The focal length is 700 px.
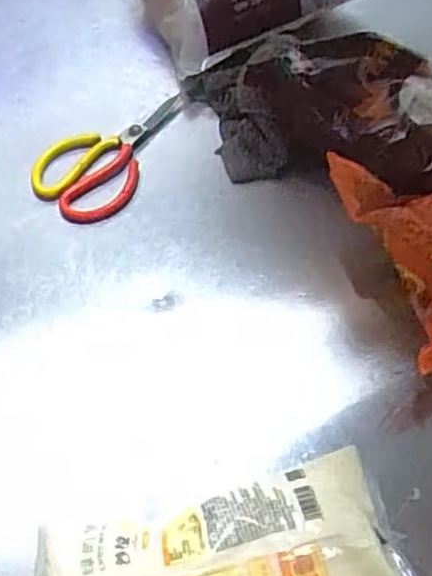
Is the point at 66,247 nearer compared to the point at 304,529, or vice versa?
the point at 304,529

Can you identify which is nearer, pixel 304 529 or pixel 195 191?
pixel 304 529

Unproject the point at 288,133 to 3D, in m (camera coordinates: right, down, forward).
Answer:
(0.073, -0.156, 0.703)

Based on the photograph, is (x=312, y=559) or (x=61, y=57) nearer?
(x=312, y=559)

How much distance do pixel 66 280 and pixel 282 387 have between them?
232 mm

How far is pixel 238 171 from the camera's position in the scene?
733 mm

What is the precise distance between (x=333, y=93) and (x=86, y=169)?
26.1 cm

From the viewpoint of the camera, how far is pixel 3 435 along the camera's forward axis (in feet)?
2.096

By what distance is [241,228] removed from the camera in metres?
0.701

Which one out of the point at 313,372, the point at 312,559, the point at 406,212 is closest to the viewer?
the point at 312,559

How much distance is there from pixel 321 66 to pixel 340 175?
0.139 meters

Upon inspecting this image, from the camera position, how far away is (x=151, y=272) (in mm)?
689

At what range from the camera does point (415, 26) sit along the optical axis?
95.0 centimetres

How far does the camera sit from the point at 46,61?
869 mm

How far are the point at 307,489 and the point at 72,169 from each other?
1.324 feet

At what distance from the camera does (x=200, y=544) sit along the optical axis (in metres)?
0.496

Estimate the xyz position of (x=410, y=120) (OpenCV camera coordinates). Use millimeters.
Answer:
(175, -151, 623)

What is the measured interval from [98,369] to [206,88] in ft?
1.060

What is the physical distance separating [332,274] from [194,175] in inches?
7.66

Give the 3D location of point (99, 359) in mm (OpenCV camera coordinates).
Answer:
(-109, 67, 665)

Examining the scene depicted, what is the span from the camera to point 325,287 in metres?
0.650

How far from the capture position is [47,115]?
822 millimetres

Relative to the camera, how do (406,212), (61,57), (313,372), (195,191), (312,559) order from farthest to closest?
(61,57) > (195,191) > (313,372) > (406,212) > (312,559)
